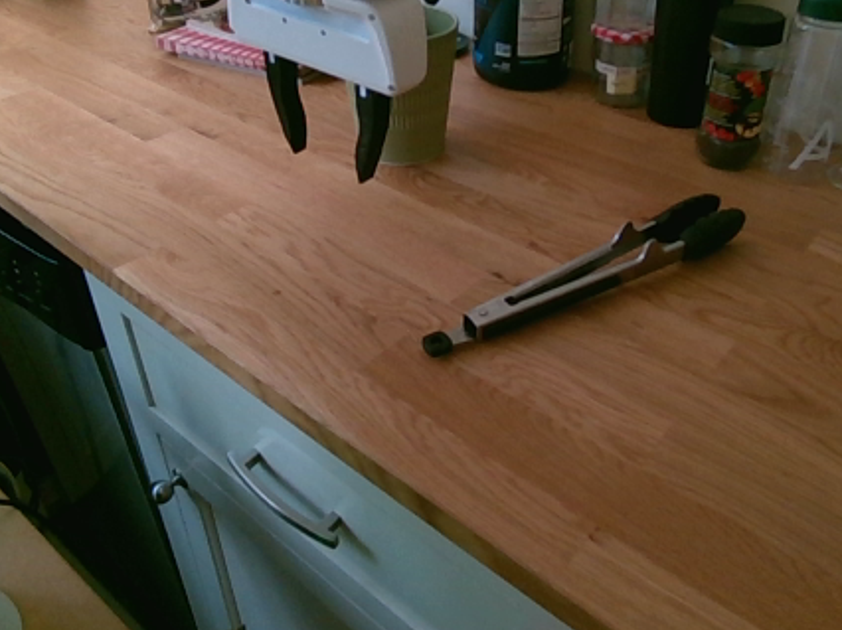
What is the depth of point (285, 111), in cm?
69.6
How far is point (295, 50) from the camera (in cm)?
64.2
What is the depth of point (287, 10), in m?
0.63
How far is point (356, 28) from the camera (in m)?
0.59
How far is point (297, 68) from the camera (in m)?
0.69
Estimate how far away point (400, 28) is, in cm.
57.1
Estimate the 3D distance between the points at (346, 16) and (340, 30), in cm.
1.3
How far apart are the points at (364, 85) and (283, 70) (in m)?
0.10
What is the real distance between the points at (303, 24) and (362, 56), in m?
0.07
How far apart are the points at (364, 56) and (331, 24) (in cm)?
3.9
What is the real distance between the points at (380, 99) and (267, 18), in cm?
11.8
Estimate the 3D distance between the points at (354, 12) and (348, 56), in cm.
3.6
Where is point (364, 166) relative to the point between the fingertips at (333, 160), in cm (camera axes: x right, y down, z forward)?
3.4, 0.8, -4.0
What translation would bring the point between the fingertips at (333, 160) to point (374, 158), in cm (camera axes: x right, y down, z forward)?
4.2, 0.0, -3.3
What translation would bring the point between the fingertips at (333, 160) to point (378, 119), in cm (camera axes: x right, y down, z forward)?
4.8, -3.1, -5.7
